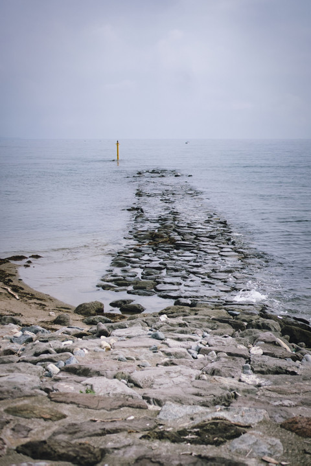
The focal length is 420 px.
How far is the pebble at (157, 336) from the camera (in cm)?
668.4
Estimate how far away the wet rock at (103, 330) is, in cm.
701.6
